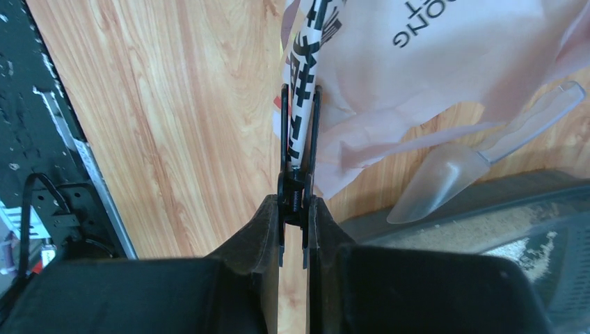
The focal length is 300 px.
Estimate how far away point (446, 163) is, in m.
0.307
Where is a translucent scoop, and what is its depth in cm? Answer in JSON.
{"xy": [456, 163], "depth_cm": 30.4}
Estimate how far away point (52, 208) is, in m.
0.349
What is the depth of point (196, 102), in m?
0.300
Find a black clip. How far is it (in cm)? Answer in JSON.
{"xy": [296, 181], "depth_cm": 13.6}
